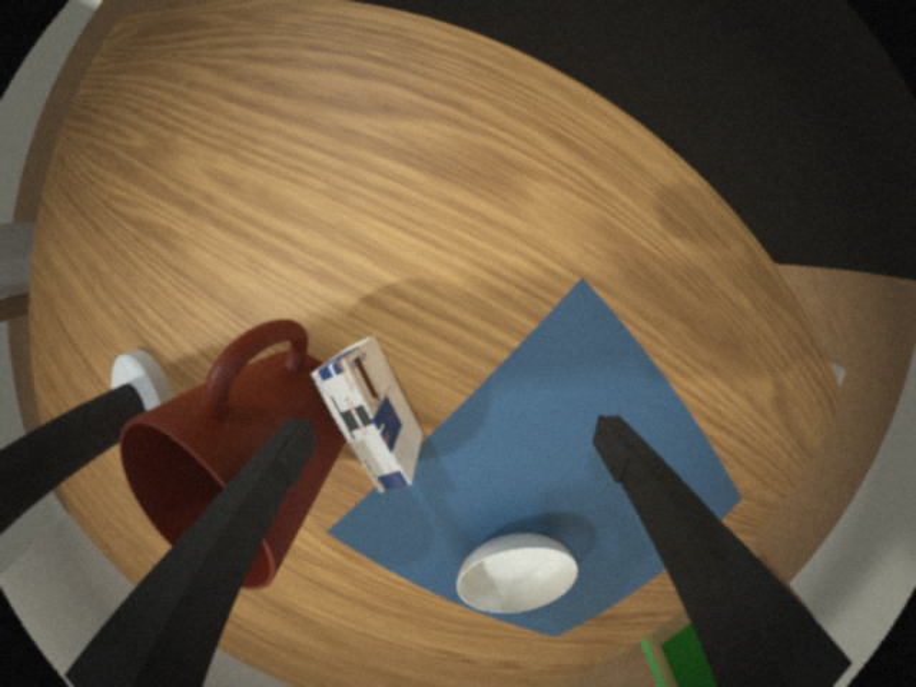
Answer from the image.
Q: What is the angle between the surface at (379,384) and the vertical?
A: About 0°.
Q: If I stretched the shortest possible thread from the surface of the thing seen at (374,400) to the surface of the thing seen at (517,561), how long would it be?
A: About 0.09 metres.
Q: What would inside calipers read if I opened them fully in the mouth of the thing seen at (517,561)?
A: About 0.09 metres.
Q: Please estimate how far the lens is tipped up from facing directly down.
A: About 13°.
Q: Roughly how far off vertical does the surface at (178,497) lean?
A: About 1°.
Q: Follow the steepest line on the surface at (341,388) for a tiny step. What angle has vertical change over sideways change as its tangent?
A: About 0°.
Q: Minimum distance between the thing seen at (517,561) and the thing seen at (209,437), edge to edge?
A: About 0.11 metres.
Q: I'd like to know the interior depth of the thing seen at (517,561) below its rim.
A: About 0.03 metres.
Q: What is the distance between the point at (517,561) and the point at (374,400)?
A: About 0.18 metres.
